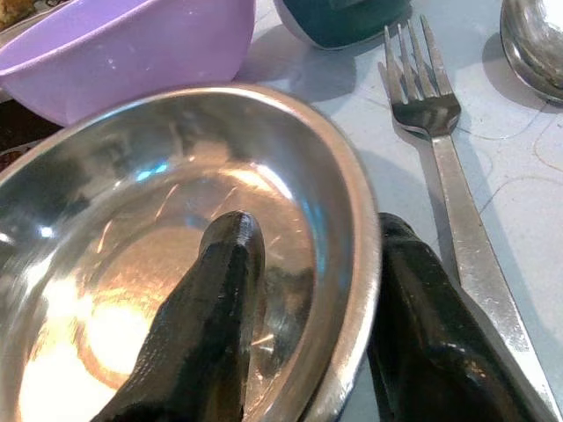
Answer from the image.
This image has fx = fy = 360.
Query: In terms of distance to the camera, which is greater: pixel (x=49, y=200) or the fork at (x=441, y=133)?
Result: pixel (x=49, y=200)
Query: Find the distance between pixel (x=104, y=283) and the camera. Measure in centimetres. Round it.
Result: 14
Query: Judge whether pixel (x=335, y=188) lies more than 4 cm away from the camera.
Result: Yes
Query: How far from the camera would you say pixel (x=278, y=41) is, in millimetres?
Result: 222
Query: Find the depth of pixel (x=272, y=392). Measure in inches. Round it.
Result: 4
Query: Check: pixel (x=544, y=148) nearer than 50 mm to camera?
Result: No
